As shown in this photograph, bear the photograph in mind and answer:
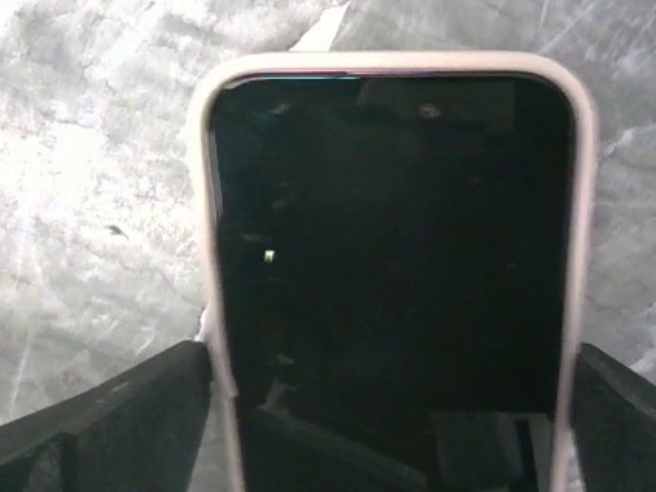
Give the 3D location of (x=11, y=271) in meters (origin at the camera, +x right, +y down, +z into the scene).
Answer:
(-0.069, 0.006, 0.156)

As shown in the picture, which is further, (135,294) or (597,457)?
(135,294)

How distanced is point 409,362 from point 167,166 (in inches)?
2.58

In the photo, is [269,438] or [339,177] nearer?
[339,177]

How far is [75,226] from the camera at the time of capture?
0.150 meters

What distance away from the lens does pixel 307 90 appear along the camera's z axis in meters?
0.133

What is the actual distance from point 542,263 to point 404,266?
0.094 ft

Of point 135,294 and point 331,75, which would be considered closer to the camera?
point 331,75

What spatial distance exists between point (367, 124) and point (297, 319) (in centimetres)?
4.5

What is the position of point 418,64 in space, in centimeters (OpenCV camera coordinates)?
(1.8, -3.5, 13.0)

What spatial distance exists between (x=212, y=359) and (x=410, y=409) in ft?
0.151

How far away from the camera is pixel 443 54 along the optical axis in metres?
0.129

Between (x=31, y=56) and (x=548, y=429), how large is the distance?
0.133m

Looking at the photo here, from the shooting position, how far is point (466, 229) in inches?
5.34

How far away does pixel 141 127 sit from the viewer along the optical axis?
142mm

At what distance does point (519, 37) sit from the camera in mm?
126

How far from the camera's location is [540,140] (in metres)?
0.129

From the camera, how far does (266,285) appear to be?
14.6 centimetres

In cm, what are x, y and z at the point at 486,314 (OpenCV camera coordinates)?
(3.4, 1.5, 14.0)

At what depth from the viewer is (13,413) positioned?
169 millimetres
